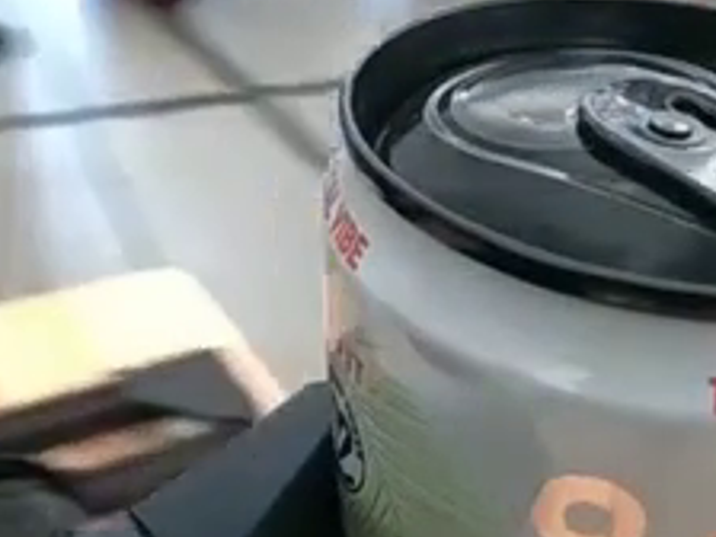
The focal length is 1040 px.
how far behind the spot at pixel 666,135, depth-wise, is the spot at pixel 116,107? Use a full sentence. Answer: The camera's distance to the spot at pixel 116,107 is greater than its distance to the spot at pixel 666,135 by 2.701 metres.
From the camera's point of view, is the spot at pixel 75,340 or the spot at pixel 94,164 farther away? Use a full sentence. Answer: Of the spot at pixel 94,164 and the spot at pixel 75,340, the one sitting further away is the spot at pixel 94,164.
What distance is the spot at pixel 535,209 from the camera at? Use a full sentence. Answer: The spot at pixel 535,209 is at a depth of 0.078 metres.
